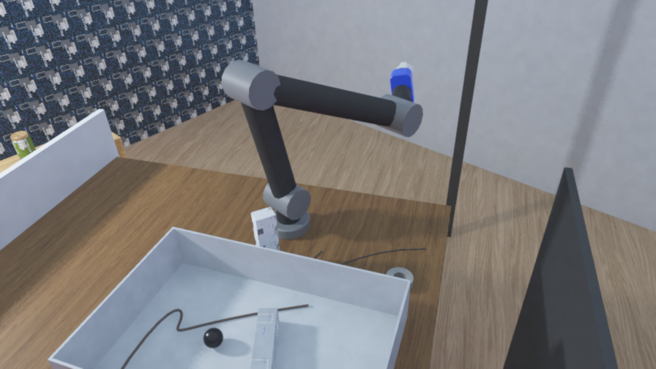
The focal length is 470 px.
### Of the ball at (213, 337) and the surface at (619, 270), which has the smaller depth?
the ball at (213, 337)

### I wonder if the surface at (280, 359) is further away from the camera than the surface at (195, 267). (Y/N)
N

### Depth check: is the surface at (435, 351) in front of the surface at (44, 256) from the camera's point of view? (Y/N)
N

### Find the depth of the surface at (151, 299).
114.5 cm

